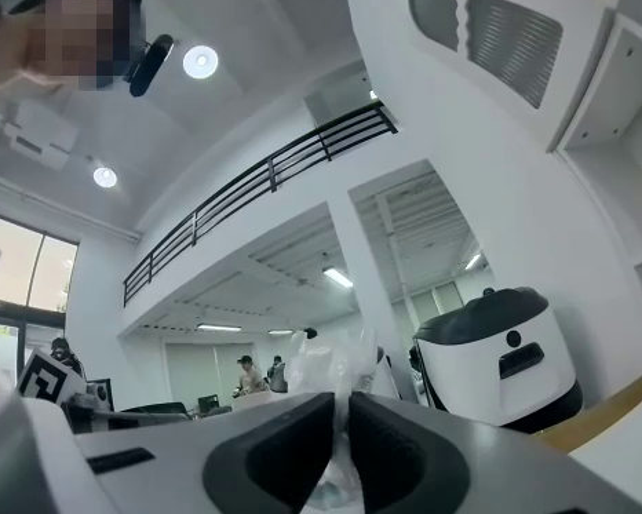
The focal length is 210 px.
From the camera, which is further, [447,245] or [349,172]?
[447,245]

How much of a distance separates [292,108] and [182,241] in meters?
2.94

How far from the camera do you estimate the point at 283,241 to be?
2865 millimetres

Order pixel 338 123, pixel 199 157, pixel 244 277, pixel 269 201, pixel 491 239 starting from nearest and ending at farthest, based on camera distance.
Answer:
pixel 491 239 < pixel 269 201 < pixel 338 123 < pixel 244 277 < pixel 199 157

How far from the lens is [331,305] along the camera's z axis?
5.84 metres

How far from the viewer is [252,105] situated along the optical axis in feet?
11.04

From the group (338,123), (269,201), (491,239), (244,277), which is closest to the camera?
(491,239)

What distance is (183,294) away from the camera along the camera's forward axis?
113.05 inches

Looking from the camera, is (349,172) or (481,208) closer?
(481,208)

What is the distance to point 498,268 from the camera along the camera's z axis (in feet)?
3.51

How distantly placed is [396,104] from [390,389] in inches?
93.94

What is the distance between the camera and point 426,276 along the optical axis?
5552 mm

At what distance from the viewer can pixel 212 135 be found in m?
3.65

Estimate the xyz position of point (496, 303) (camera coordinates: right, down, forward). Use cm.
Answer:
(56.6, 13.6, 52.1)

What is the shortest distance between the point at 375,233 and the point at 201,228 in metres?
2.69

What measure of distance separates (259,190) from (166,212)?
2.97 meters

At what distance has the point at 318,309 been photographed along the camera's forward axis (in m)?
5.90

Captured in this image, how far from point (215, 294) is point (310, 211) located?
2789 mm

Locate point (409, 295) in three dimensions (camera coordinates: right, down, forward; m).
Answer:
(2.918, 1.229, 6.330)

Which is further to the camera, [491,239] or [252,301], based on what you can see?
[252,301]

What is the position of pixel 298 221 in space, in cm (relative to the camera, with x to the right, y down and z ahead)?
(-23.4, -36.8, 214.6)

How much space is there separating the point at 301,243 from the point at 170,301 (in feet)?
7.52

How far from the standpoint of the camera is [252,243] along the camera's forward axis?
2.29 metres
